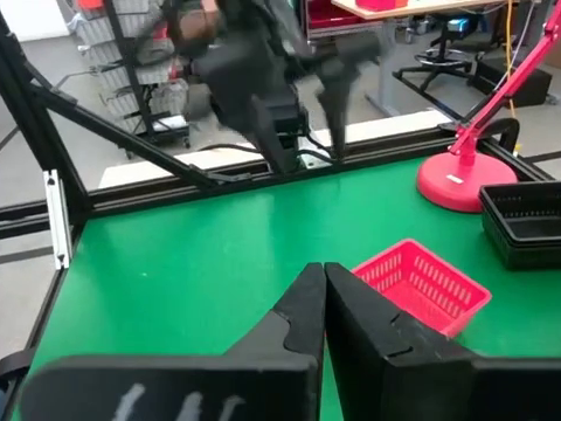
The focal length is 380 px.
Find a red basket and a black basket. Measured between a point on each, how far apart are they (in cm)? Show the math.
Red basket: at (430, 290), depth ≈ 42.5 cm
Black basket: at (560, 223), depth ≈ 50.0 cm
Offset across the image ≈ 21.6 cm
Depth offset = 50.0 - 42.5 = 7.5 cm
Straight-line distance = sqrt(offset across the image^2 + depth offset^2) = sqrt(21.6^2 + 7.5^2) = 22.9 cm
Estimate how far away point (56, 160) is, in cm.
56.3
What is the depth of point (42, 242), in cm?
189.2
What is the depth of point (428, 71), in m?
3.05
